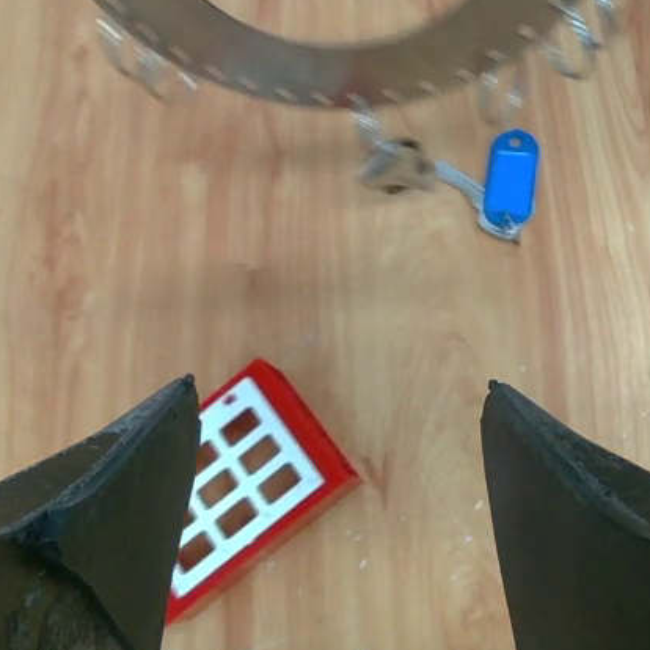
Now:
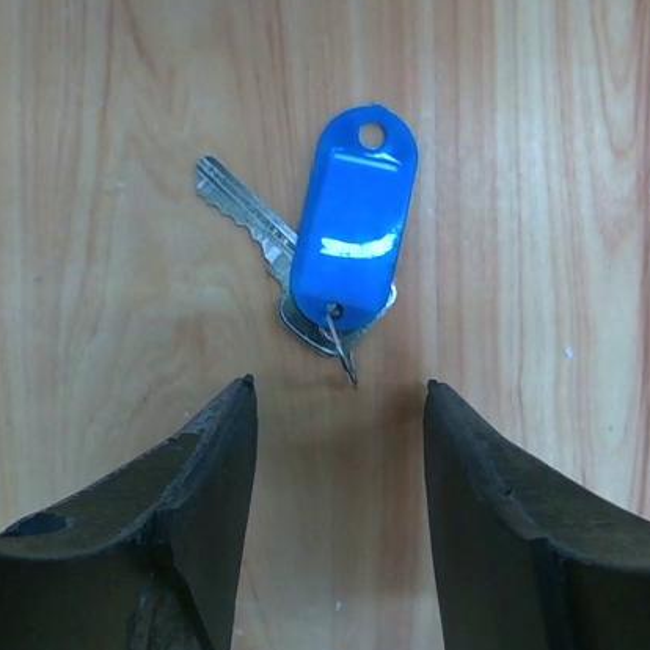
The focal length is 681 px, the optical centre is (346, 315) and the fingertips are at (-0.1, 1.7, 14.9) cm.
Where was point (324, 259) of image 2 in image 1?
[498, 197]
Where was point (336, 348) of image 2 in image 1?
[511, 234]
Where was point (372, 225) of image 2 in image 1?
[520, 179]
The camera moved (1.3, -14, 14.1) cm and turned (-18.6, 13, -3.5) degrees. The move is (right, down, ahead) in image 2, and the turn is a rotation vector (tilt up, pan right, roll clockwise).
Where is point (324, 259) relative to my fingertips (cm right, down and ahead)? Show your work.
Same point in image 1: (498, 197)
Lens distortion: small
Corrected for the turn = (498, 197) rotated by (18.6, -13, 3.5) degrees = (363, -41)
Parallax in y = -41 - 259 = -300 px
Pixels from centre = -41 - 315 = -356 px
Depth = (focal length * move down - pixels from centre * move ahead) / parallax = (681 * (-14) - (-356) * 14.1) / (-300) = (-9534 - (-5019.6)) / (-300) = -4514.4 / (-300) = 15.0 cm
Right of the camera = (x - centre x) * depth / focal length = (324 - 346) * 15.0 / 681 = -0.5 cm
Down from the camera = (y - centre y) * depth / focal length = (259 - 315) * 15.0 / 681 = -1.2 cm
Offset = (right, down, depth) - fingertips = (-0.5, -1.2, 15.0) - (-0.1, 1.7, 14.9) = (-0.4, -2.9, 0.1) cm
Is that point where the fingertips would close? no
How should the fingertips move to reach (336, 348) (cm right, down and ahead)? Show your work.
Same point in image 1: (511, 234)
Lens distortion: small
Corrected for the turn = (511, 234) rotated by (18.6, -13, 3.5) degrees = (372, 4)
Parallax in y = 4 - 348 = -344 px
Pixels from centre = 4 - 315 = -311 px
Depth = (focal length * move down - pixels from centre * move ahead) / parallax = (681 * (-14) - (-311) * 14.1) / (-344) = (-9534 - (-4385.1)) / (-344) = -5148.9 / (-344) = 15.0 cm
Right of the camera = (x - centre x) * depth / focal length = (336 - 346) * 15.0 / 681 = -0.2 cm
Down from the camera = (y - centre y) * depth / focal length = (348 - 315) * 15.0 / 681 = 0.7 cm
Offset = (right, down, depth) - fingertips = (-0.2, 0.7, 15.0) - (-0.1, 1.7, 14.9) = (-0.1, -1.0, 0.1) cm
Is that point where the fingertips would close? maybe
